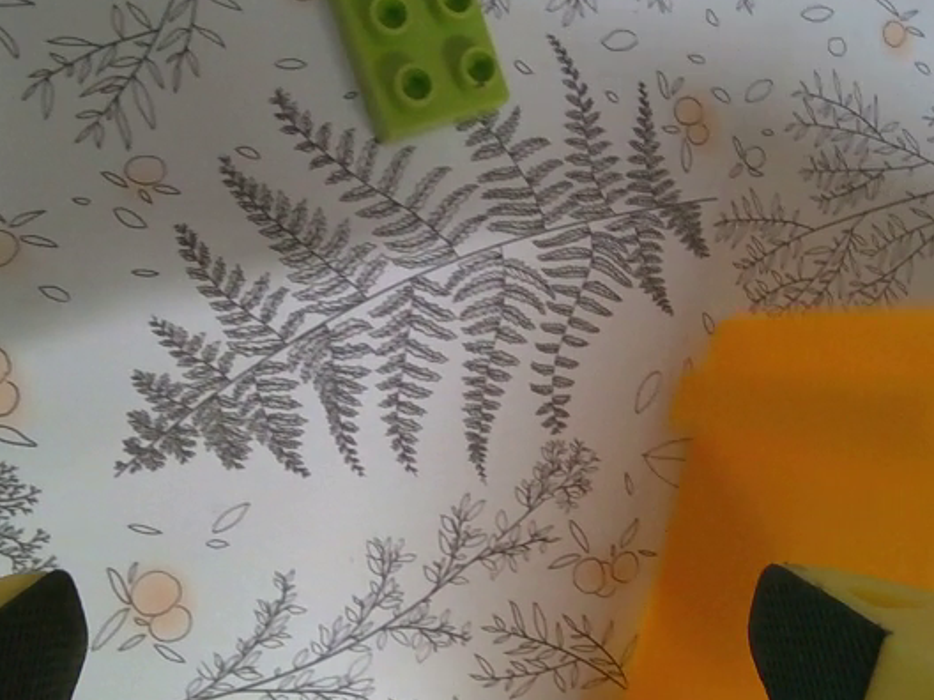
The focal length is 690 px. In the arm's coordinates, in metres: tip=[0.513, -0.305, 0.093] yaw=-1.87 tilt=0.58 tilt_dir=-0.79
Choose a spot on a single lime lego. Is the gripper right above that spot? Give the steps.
Single lime lego: pixel (413, 15)
Spot straight below the gripper: (328, 514)
Gap right in the picture ≈ 0.018 m
Gap up in the picture ≈ 0.112 m
Picture right, in the arm's axes = (cos(yaw), sin(yaw)) = (cos(-1.87), sin(-1.87)) = (-0.295, -0.956)
Picture up, in the arm's axes = (-sin(yaw), cos(yaw)) = (0.956, -0.295)
Move = gap right × picture right + gap up × picture up = 0.018 × (-0.295, -0.956) + 0.112 × (0.956, -0.295) = (0.102, -0.050) m
Target = tip + move = (0.513, -0.305) + (0.102, -0.050) = (0.615, -0.355) m
Distance to move = √(0.102² + (-0.050)²) = 0.114 m
Lined up (within 0.02 m)? 0.114 ≥ 0.02, so no
